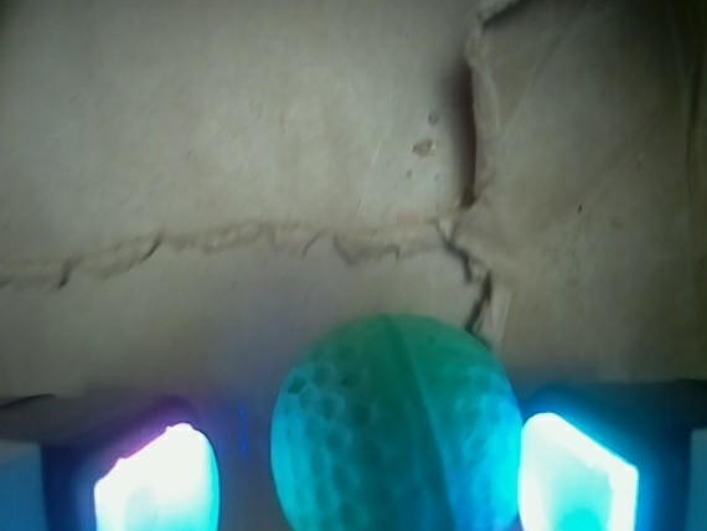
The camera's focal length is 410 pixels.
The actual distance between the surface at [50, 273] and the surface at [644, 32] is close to 5 inches.
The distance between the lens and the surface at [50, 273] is 3 inches.
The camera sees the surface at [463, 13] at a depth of 3 inches.
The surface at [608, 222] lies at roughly 3 inches from the camera.
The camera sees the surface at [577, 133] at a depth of 3 inches.
